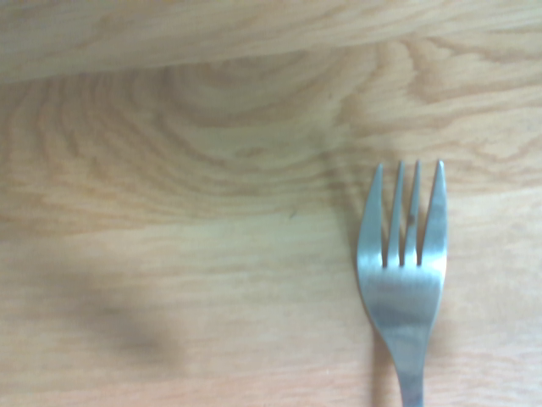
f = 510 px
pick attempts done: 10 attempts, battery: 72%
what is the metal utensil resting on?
it's lying on a wooden surface.
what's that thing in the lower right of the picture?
it's a silver metal fork.
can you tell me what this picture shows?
a silver metal fork lies on a light wooden surface with visible grain, with its tines pointing toward the top of the picture.
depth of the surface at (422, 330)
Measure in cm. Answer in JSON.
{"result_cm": 17.2}
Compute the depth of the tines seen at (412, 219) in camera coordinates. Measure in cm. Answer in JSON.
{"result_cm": 17.5}
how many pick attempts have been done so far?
10 attempts
